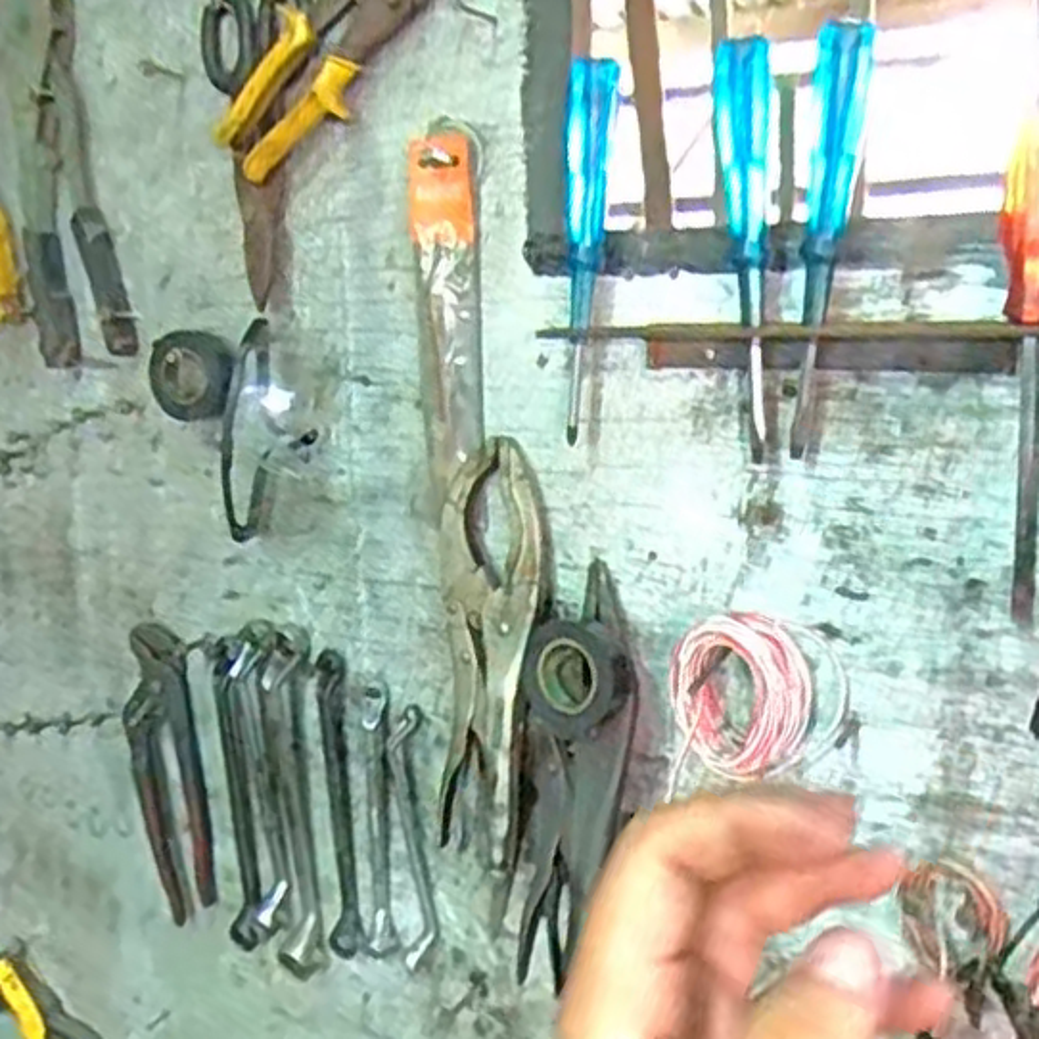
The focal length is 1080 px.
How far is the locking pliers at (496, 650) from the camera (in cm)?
65.5
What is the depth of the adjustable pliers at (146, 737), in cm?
85.6
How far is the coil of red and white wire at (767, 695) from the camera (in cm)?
57.8
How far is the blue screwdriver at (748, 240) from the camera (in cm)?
53.5
